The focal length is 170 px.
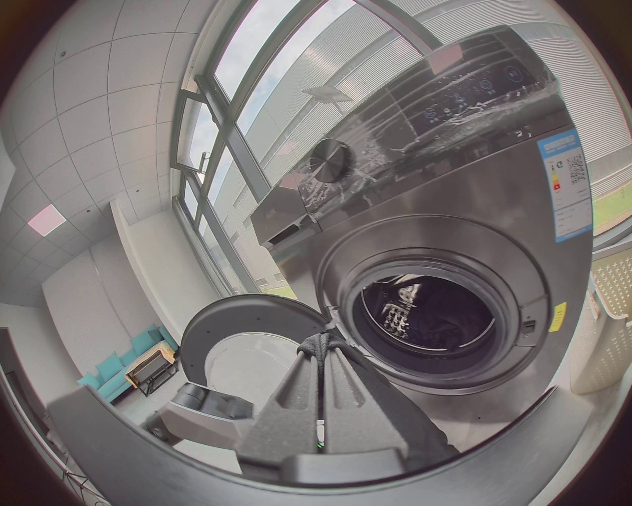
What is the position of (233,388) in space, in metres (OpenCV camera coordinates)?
(-0.192, 0.318, 0.306)

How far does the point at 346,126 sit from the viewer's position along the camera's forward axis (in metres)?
0.183

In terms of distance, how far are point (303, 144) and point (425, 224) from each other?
115.2 cm

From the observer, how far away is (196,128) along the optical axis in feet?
5.452

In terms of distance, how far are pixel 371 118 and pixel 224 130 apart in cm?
173.3

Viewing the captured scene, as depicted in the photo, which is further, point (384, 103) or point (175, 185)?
point (175, 185)

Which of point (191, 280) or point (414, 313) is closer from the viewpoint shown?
point (414, 313)

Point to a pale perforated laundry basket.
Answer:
(609, 323)

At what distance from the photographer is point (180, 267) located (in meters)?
2.911

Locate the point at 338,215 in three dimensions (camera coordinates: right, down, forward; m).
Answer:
(0.033, -0.054, 0.251)

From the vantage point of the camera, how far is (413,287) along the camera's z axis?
555 mm

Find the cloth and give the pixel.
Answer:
[320,343]

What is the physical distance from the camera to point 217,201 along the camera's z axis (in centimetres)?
221.4

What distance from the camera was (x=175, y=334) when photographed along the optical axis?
2.108m

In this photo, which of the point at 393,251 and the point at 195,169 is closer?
the point at 393,251

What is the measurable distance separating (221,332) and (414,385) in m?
0.501

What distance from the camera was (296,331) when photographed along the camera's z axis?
1.193 ft

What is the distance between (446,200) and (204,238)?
13.179 feet

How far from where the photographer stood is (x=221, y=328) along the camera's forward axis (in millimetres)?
336
